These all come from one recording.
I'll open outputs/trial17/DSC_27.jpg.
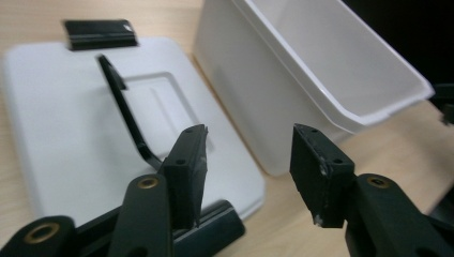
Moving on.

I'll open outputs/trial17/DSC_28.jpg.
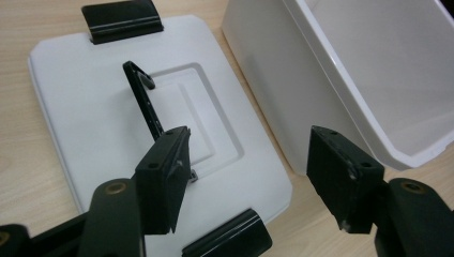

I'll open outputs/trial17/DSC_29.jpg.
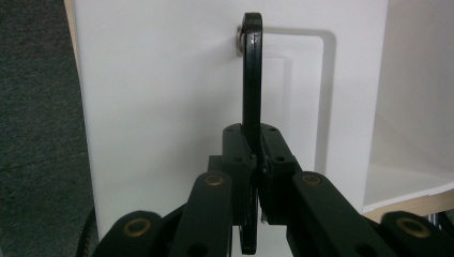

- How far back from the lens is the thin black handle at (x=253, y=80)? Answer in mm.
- It's roughly 93 millimeters from the lens.
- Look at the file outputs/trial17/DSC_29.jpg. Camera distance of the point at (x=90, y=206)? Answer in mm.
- Around 930 millimeters.
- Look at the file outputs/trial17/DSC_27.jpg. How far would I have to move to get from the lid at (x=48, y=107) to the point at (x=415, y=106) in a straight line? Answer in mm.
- Around 660 millimeters, point to point.
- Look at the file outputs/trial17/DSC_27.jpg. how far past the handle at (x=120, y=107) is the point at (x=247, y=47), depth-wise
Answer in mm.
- By about 56 millimeters.
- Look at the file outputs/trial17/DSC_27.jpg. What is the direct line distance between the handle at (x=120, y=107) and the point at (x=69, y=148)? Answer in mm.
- It comes to 54 millimeters.
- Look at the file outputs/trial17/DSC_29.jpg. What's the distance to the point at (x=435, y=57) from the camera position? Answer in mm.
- That's 280 millimeters.
